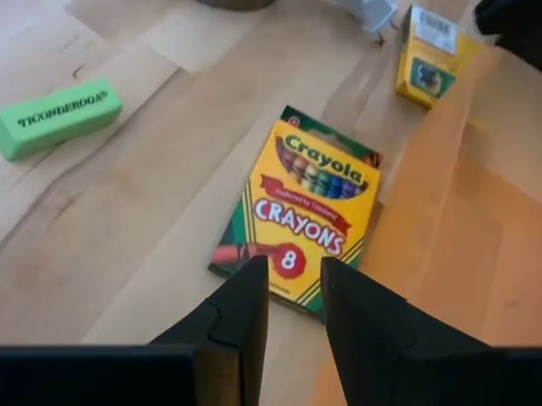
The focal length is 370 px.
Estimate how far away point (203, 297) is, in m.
0.170
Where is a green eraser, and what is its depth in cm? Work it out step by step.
Position in the image: (34, 124)
Edges: (48, 95), (63, 140)
Apparent size = √((63 - 48)² + (140 - 95)²) = 47 px
Real size ≈ 2.3 cm
Depth = focal length × real size / apparent size = 370 × 2.3 / 47 = 18.1 cm
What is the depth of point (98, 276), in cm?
16.1
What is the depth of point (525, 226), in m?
0.253
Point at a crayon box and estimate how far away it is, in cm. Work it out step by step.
Position in the image: (299, 219)
Edges: (245, 186), (362, 239)
Apparent size = √((362 - 245)² + (239 - 186)²) = 128 px
Real size ≈ 6.9 cm
Depth = focal length × real size / apparent size = 370 × 6.9 / 128 = 19.9 cm
